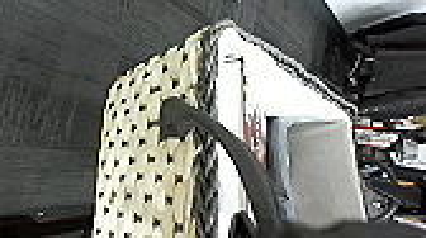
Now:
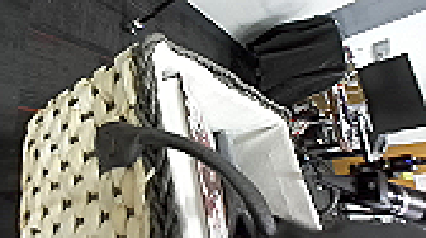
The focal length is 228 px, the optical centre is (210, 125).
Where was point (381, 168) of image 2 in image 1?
out of view
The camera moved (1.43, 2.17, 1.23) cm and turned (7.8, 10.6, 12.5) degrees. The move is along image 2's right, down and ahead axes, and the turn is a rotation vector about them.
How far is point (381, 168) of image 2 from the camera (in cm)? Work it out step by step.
Match in image 1: out of view, so can't triangulate
Depth by eye ≈ 39.3 cm
